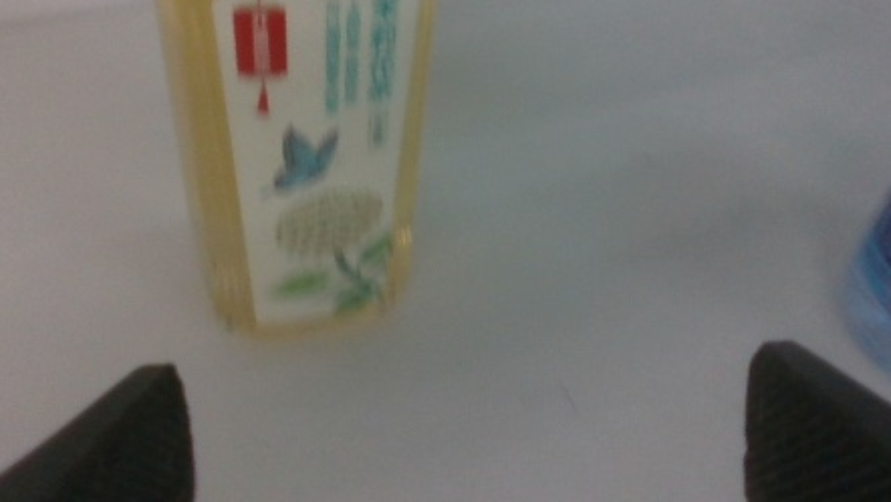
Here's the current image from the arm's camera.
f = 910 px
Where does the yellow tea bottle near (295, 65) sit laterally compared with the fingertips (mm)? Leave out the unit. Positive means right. -36
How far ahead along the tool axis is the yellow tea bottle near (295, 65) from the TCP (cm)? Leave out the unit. 9.3
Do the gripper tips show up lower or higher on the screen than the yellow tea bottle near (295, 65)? lower
